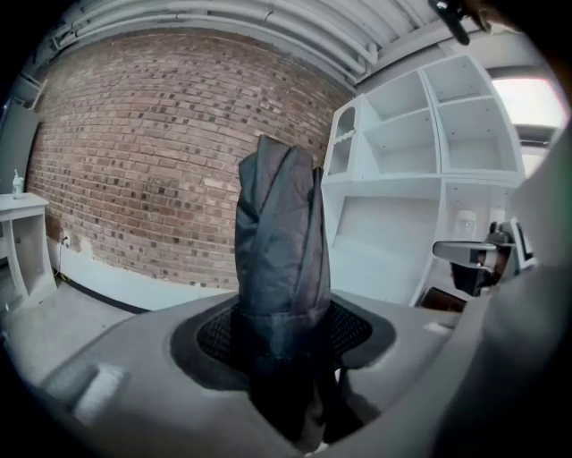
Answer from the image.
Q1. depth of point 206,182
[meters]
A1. 0.727m.

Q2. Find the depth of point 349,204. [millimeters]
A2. 1021mm.

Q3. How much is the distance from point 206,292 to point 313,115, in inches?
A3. 62.5in.

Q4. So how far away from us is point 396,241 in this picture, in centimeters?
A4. 64.9cm.

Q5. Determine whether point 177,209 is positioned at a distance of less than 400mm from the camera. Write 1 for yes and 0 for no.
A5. 0

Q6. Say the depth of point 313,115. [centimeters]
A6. 90.6cm.

